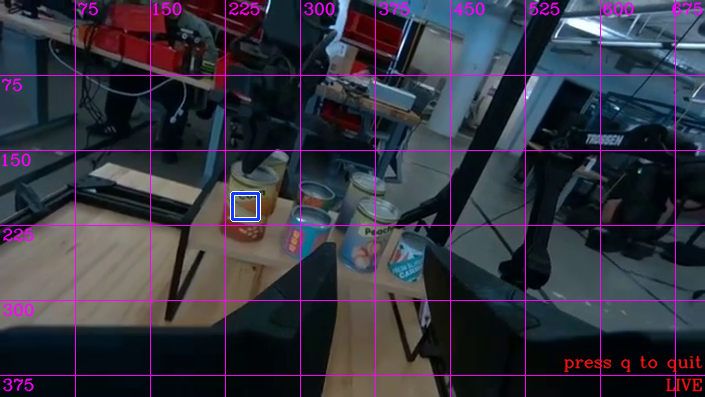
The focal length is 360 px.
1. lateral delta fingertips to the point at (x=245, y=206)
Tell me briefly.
Estimate: 164 millimetres left.
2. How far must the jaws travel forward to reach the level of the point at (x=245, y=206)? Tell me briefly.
365 millimetres ahead.
